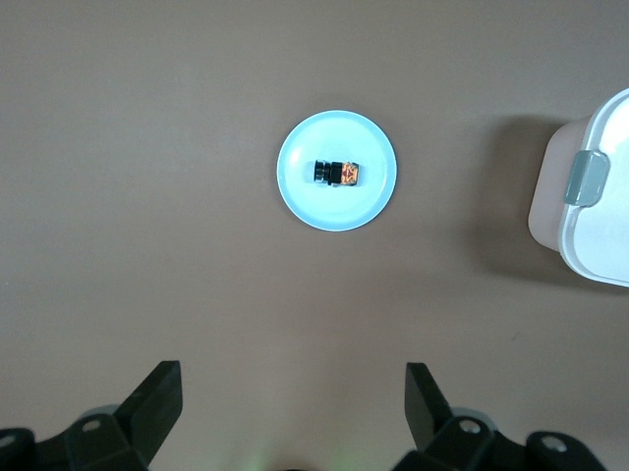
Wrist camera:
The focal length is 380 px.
The width of the blue plate is 19 cm.
The real-world distance between the blue plate at pixel (x=336, y=214) and the switch at pixel (x=336, y=173) is approximately 7 cm.
The range from the camera to the switch is 58 cm.
